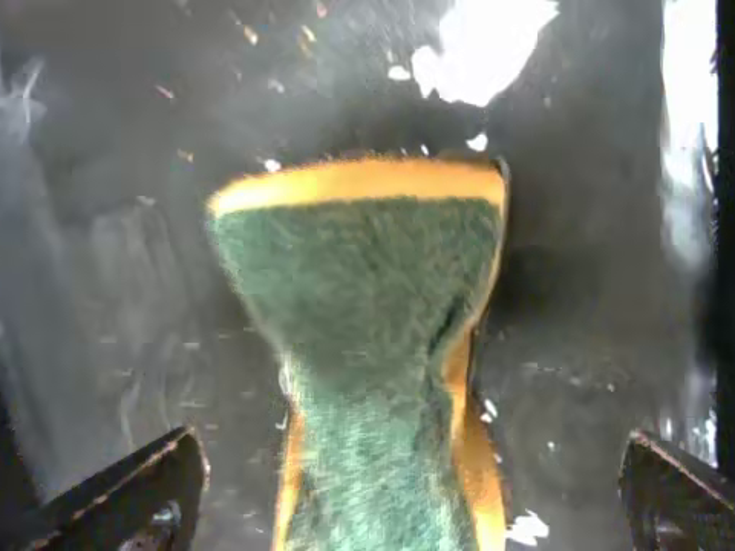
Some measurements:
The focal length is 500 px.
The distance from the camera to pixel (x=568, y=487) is 12.4 centimeters.
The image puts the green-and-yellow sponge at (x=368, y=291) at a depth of 8.8 centimeters.
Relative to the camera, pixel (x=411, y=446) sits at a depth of 9.5 centimeters.
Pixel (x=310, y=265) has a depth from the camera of 8.8 centimeters.
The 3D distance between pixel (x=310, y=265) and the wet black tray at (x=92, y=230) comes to 6.3 centimeters.
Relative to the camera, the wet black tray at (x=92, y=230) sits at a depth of 12.0 centimeters.
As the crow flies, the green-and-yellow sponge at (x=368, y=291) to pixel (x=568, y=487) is 8.1 centimeters.
